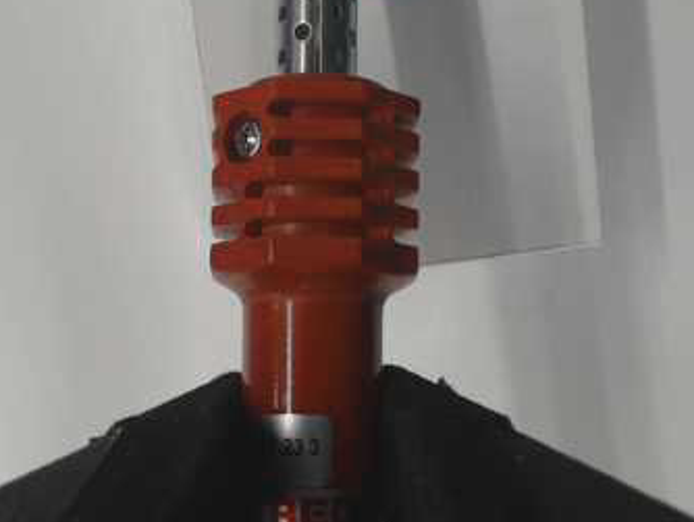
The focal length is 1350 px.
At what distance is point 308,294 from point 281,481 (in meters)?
0.02

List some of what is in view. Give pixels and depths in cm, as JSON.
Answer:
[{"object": "soldering iron", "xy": [310, 215], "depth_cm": 15.0}]

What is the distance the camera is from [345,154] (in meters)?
0.15

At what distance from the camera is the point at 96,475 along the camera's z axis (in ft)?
0.36

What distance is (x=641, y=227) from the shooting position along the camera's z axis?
226mm

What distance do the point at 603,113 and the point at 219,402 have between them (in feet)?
0.35

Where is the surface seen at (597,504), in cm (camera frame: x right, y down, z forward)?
(1.9, 1.8, 10.0)

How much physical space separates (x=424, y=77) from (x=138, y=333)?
0.06 metres

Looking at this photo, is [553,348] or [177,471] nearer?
[177,471]

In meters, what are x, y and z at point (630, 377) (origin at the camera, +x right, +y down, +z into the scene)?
(0.048, 0.020, 0.228)

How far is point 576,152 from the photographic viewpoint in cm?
20.5

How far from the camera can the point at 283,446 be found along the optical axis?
0.491 feet

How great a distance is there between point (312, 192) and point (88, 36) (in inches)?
3.22

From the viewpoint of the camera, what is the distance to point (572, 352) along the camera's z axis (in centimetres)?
22.7

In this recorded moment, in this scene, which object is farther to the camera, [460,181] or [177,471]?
[460,181]

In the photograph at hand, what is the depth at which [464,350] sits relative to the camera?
0.742ft

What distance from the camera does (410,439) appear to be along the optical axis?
0.13 m

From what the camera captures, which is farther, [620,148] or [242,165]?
[620,148]
